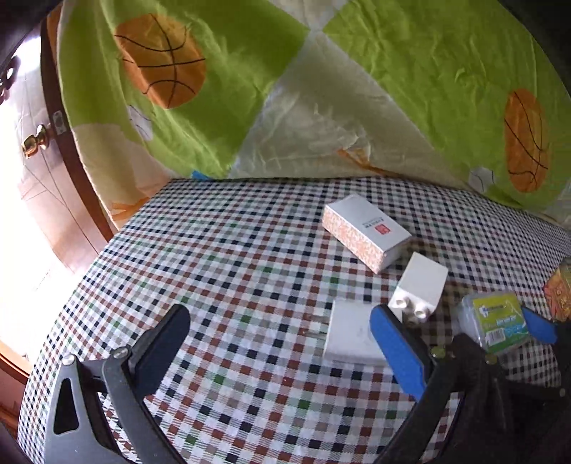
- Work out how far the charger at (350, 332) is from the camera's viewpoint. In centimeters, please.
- 11.6 cm, roughly.
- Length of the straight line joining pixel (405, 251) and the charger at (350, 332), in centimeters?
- About 11.1 cm.
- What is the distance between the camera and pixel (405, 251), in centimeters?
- The camera is 18.1 cm from pixel (405, 251).
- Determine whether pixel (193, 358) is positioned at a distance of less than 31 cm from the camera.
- yes
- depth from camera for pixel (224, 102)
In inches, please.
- Estimated at 8.5 in.
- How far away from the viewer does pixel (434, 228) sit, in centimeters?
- Somewhere near 19.8 cm.
